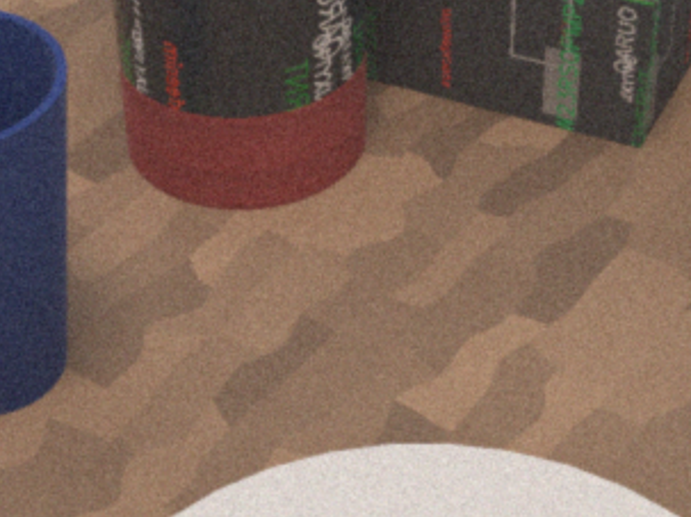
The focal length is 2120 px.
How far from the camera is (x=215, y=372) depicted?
26.83 inches

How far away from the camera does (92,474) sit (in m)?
0.647

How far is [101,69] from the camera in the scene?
0.813m

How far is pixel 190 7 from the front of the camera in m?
0.694

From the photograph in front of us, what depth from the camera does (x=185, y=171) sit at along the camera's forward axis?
740mm

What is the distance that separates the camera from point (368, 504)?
614 mm

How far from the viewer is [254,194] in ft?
2.432
